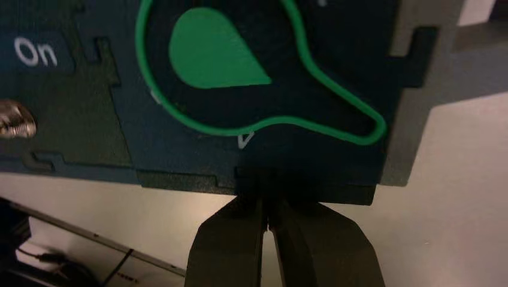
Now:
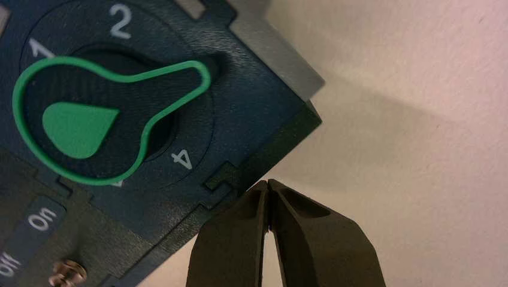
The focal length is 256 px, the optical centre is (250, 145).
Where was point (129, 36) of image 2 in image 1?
moved
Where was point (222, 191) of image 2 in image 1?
moved
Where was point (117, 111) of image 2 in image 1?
moved
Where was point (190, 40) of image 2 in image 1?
moved
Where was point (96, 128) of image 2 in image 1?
moved
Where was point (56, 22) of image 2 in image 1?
out of view
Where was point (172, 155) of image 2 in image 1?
moved
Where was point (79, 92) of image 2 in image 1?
moved
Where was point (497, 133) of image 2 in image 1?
out of view
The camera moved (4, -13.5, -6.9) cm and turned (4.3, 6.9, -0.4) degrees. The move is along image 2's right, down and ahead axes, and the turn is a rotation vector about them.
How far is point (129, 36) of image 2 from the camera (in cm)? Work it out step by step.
Match in image 1: it moved, so can't triangulate
Depth ≈ 9.0 cm
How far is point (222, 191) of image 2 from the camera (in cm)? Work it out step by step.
Match in image 1: it moved, so can't triangulate
Depth ≈ 11.5 cm
